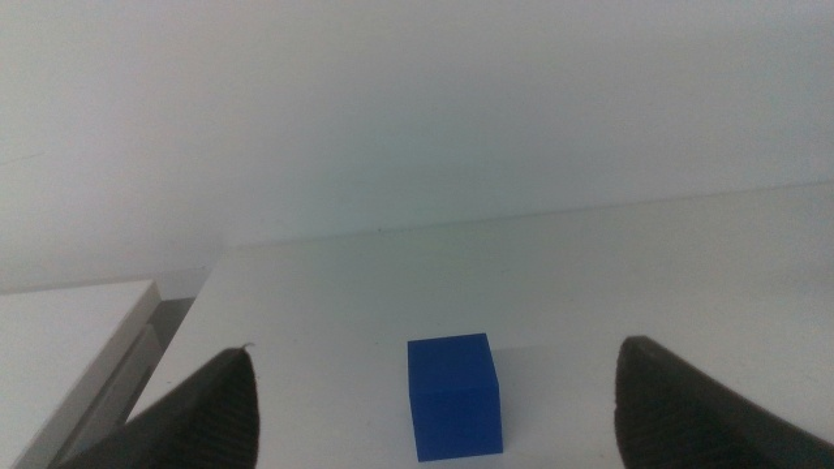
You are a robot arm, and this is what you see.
* **pre-approach end effector alignment for the blue cube (centimetres):** 1.5 to the right, 12.3 down
* **the blue cube approach depth from the jaw tips (centimetres):** 17.2
